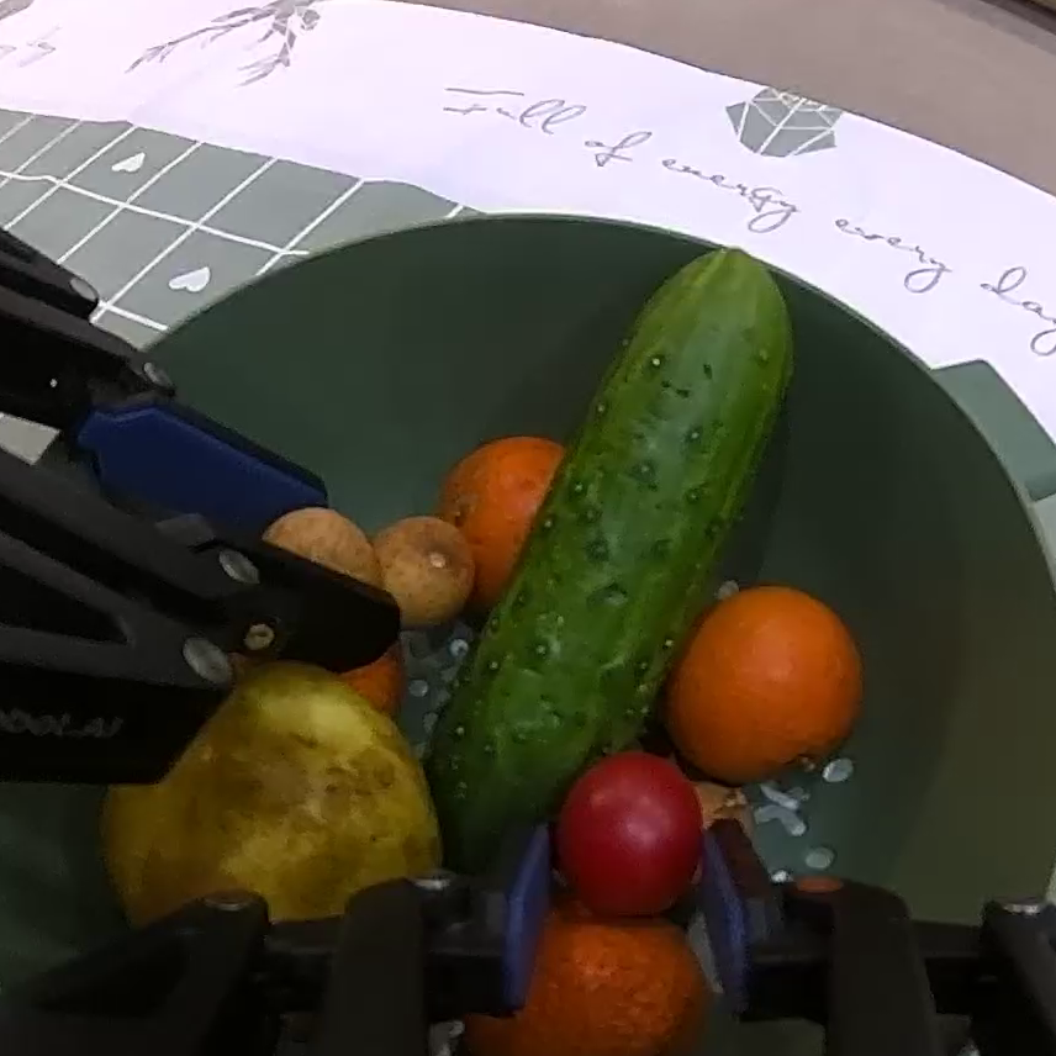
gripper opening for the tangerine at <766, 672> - 43 mm
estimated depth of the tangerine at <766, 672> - 183 mm
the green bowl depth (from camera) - 201 mm
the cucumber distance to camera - 170 mm
